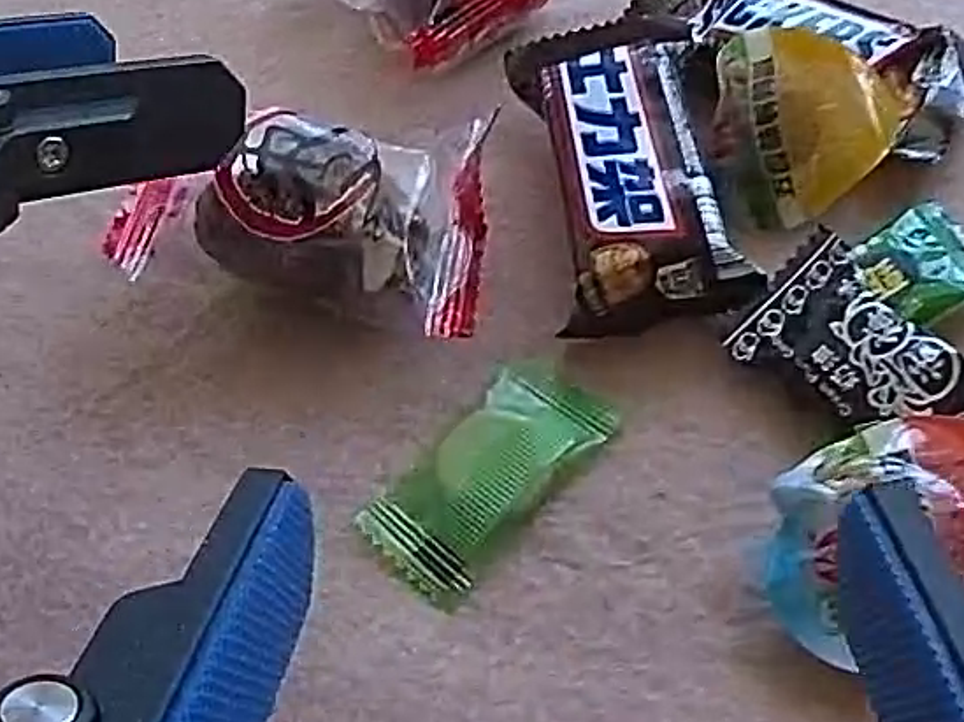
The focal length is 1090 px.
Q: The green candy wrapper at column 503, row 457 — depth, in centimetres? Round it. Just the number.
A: 18
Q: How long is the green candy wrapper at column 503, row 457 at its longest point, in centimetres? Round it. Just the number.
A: 5
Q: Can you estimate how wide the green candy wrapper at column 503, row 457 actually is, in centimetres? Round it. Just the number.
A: 2
